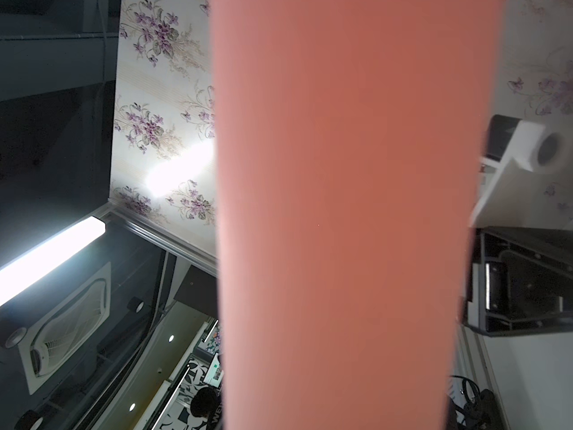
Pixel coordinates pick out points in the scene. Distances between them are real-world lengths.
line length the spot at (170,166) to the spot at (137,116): 13.1 cm
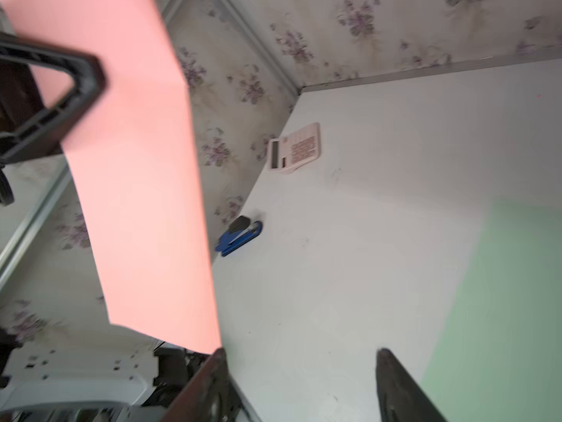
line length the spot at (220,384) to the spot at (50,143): 17.1 cm
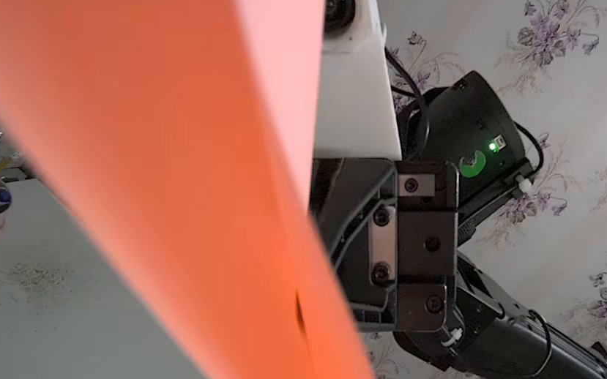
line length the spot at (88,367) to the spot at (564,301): 68.2 cm
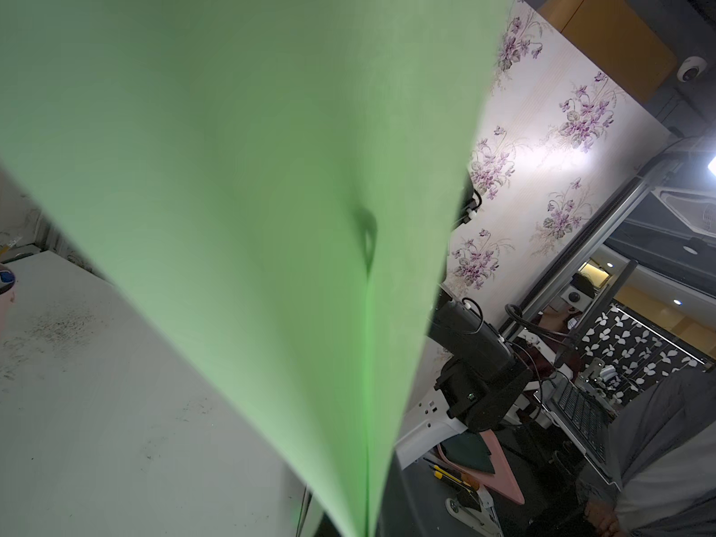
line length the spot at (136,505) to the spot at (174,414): 14.4 cm
